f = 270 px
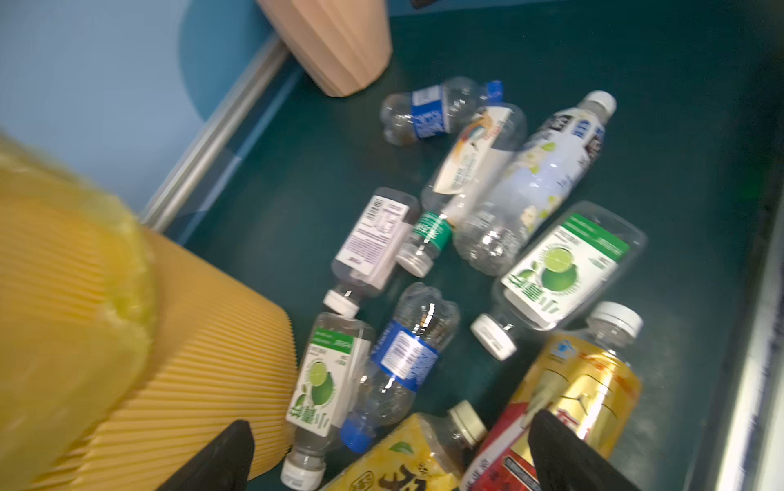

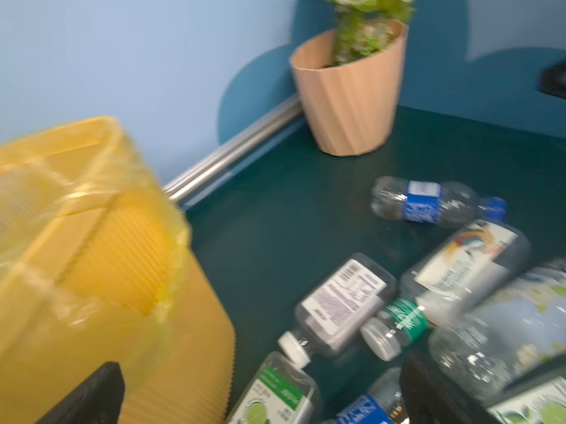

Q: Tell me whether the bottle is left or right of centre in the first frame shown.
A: right
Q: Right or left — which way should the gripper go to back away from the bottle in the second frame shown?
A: left
